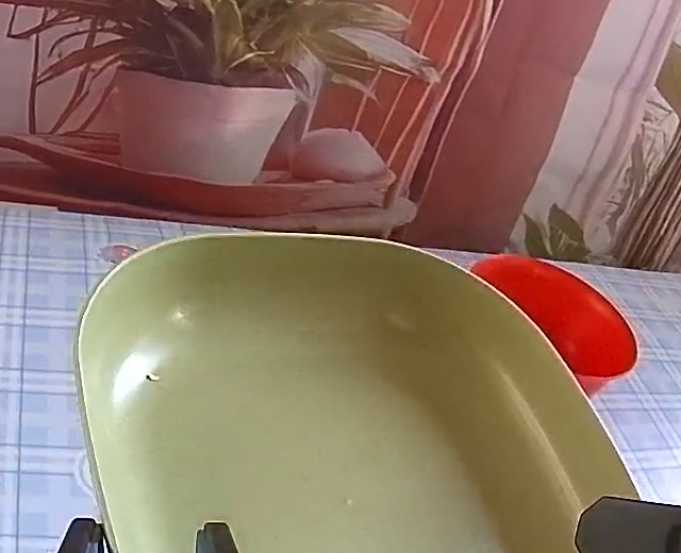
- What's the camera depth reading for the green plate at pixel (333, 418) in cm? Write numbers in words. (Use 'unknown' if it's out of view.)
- Twenty-one centimetres.
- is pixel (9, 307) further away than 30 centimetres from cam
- Yes.
